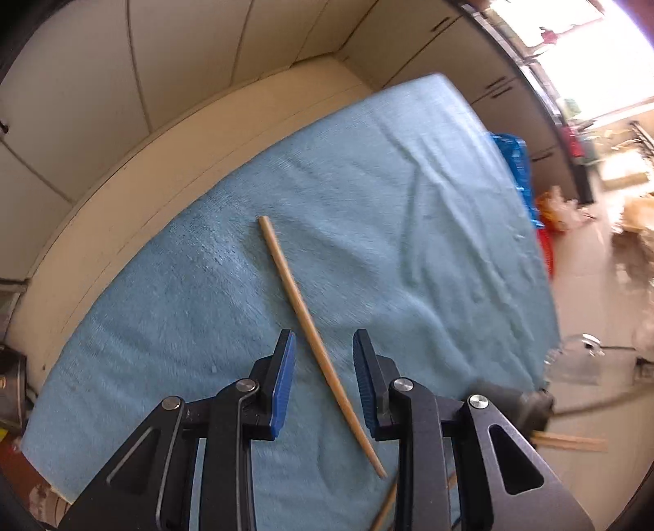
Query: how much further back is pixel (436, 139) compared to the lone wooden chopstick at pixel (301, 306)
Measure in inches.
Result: Roughly 3.1 inches.
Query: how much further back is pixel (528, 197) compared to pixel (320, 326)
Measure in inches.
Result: Roughly 13.6 inches.
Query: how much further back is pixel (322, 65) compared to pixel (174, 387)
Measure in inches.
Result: Roughly 36.4 inches.
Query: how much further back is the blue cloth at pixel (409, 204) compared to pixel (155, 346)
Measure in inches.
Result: Roughly 3.4 inches.
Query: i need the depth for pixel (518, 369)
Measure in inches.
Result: Roughly 11.2 inches.
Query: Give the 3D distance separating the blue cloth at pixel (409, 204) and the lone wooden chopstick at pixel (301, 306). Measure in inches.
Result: Roughly 5.0 inches.
